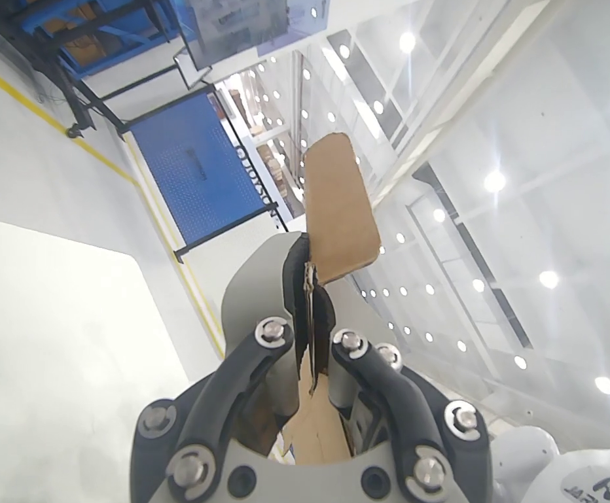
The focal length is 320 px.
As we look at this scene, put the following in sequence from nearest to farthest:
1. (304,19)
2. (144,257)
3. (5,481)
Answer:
(5,481) < (144,257) < (304,19)

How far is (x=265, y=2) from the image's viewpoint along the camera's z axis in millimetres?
2160

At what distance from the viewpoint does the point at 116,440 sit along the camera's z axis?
1.379 ft

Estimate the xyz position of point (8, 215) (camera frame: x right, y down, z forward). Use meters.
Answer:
(-1.208, -0.148, 1.241)

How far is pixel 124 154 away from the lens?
309.2 cm

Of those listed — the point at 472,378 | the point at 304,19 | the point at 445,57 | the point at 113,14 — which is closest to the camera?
the point at 113,14

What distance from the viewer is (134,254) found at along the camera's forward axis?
2239 millimetres

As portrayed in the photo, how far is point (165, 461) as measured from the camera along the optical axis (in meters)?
0.06

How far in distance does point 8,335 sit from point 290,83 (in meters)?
6.22

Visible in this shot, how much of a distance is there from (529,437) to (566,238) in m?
4.78

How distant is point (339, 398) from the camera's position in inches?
3.63

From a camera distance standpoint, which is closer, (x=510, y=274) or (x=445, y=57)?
(x=445, y=57)

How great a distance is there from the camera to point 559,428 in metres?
4.57

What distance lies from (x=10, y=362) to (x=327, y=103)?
6.64m

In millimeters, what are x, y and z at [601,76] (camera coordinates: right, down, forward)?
(3278, -1941, 3185)

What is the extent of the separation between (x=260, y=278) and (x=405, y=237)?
23.527 feet

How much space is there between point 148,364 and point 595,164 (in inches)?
192.78

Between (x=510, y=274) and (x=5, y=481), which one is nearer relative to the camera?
(x=5, y=481)

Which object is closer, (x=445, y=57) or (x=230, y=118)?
(x=230, y=118)

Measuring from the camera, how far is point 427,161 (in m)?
5.68

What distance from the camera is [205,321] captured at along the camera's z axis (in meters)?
3.02

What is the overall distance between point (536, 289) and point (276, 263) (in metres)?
5.76

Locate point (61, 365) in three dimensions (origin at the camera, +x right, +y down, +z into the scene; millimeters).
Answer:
(-314, 147, 392)
